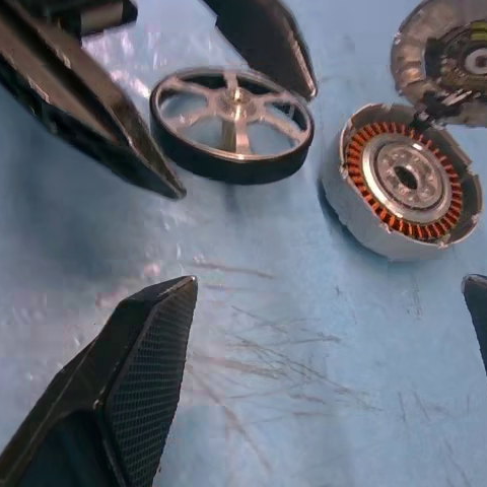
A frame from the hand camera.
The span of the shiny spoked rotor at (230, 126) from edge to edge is 8 cm.
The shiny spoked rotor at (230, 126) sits 20 cm from the camera.
